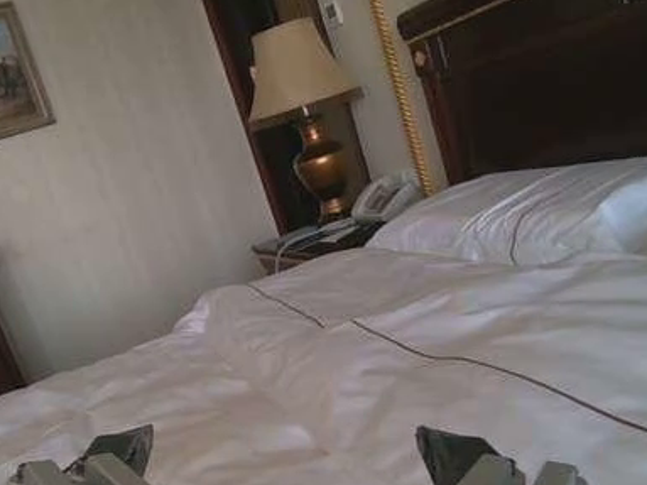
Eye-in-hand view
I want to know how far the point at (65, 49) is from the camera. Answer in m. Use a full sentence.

The depth of the point at (65, 49) is 3.334m.

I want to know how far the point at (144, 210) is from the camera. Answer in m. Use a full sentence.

The depth of the point at (144, 210) is 3.538m.

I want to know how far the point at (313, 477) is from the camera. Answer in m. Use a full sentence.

The depth of the point at (313, 477) is 0.732m.

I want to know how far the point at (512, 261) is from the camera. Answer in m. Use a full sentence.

The depth of the point at (512, 261) is 1.398m.

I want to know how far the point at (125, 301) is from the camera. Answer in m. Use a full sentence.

The depth of the point at (125, 301) is 3.505m.

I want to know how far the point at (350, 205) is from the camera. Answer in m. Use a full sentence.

The depth of the point at (350, 205) is 2.555m.

